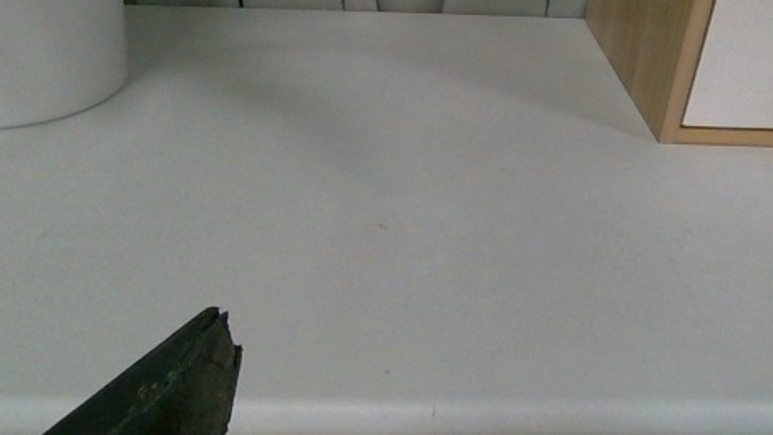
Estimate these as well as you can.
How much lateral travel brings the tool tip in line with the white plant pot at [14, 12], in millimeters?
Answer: Just about 266 millimeters to the left.
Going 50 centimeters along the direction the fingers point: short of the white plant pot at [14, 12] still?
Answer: no
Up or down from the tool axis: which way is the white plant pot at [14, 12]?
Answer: Go down.
